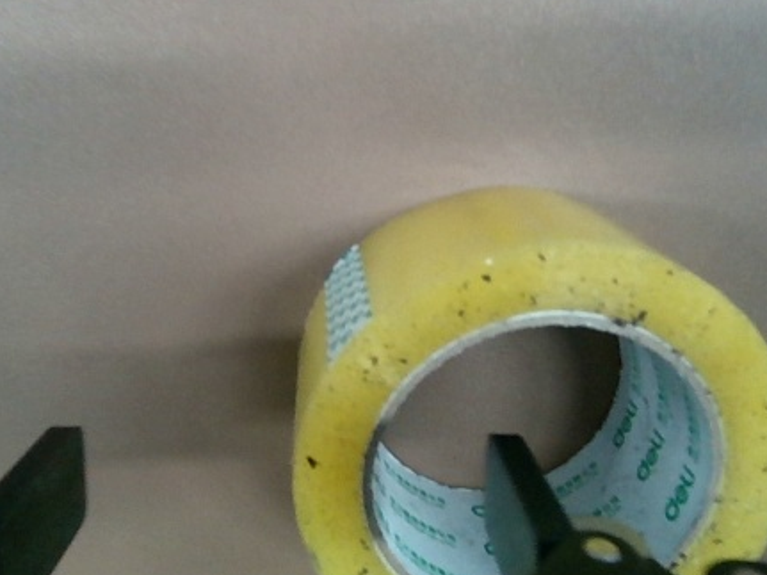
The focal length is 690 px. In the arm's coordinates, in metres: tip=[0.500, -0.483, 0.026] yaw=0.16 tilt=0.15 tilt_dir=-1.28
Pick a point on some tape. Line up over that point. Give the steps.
Tape: at (686, 465)
Where the gripper would land: (290, 410)
Gap right in the image: about 0.093 m
Gap up in the image: about 0.002 m
Image right, in the arm's axes = (cos(yaw), sin(yaw)) = (cos(0.16), sin(0.16)) = (0.987, 0.159)
Image up, in the arm's axes = (-sin(yaw), cos(yaw)) = (-0.159, 0.987)
Move = gap right * image right + gap up * image up = 0.093 * (0.987, 0.159) + 0.002 * (-0.159, 0.987) = (0.091, 0.017) m
New position = tip + move = (0.500, -0.483) + (0.091, 0.017) = (0.591, -0.466) m
Length of the move = sqrt(0.091^2 + 0.017^2) = 0.093 m
Lined up before moving (within 0.02 m)? 0.093 >= 0.02, so no
